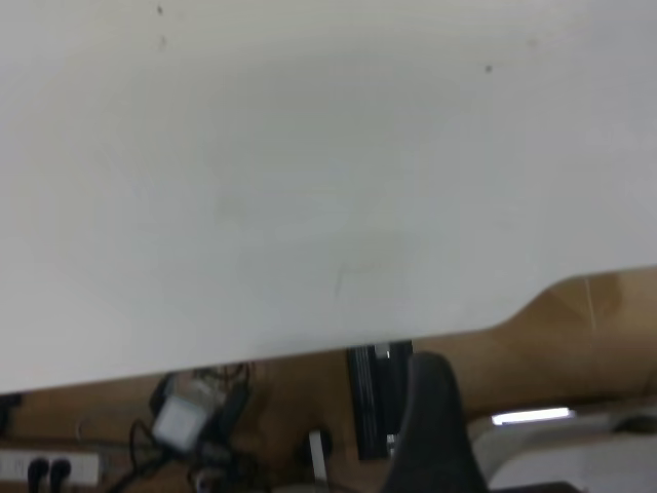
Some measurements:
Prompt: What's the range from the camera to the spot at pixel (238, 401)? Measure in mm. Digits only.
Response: 1427

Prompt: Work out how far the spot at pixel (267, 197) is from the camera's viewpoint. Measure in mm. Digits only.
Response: 403

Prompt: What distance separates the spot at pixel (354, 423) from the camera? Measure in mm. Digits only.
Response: 1413

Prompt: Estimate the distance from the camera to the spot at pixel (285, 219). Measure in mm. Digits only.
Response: 401

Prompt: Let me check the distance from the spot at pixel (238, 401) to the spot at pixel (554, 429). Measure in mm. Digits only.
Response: 737

